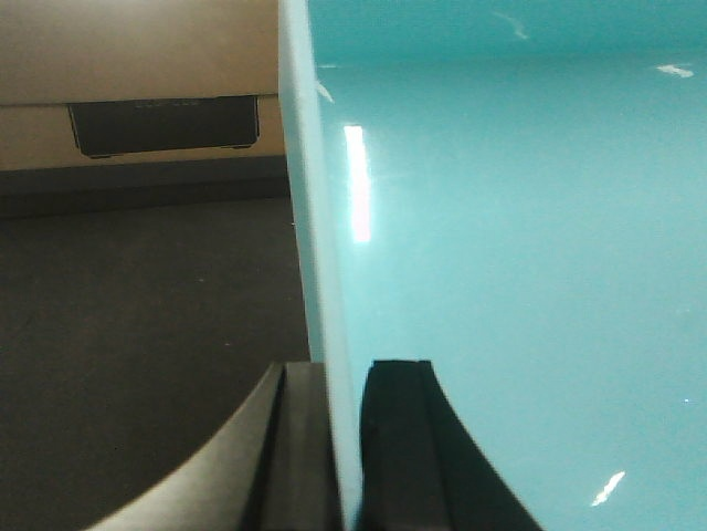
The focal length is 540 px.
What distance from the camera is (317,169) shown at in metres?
0.120

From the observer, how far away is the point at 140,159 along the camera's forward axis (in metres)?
0.767

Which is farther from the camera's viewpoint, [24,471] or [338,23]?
[24,471]

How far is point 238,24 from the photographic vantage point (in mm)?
714

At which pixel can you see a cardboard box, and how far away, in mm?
(133, 50), 695 mm

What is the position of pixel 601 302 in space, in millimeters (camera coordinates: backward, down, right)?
(-209, 23, 100)

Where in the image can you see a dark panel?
(166, 123)

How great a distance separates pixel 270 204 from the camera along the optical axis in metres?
0.836

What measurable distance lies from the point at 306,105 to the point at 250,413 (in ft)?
0.211

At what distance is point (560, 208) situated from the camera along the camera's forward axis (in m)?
0.218

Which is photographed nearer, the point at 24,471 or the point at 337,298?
the point at 337,298

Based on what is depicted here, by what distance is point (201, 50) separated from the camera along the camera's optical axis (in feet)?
2.352

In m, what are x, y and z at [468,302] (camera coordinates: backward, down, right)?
(-0.199, 0.022, 0.047)

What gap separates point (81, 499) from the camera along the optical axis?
19.34 inches

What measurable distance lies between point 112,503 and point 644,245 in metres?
0.483

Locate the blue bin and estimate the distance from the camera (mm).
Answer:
(498, 276), 205 mm

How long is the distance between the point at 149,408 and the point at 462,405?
473mm

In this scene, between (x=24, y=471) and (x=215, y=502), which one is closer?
(x=215, y=502)

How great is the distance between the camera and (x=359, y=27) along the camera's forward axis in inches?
8.39

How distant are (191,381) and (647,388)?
0.501 m
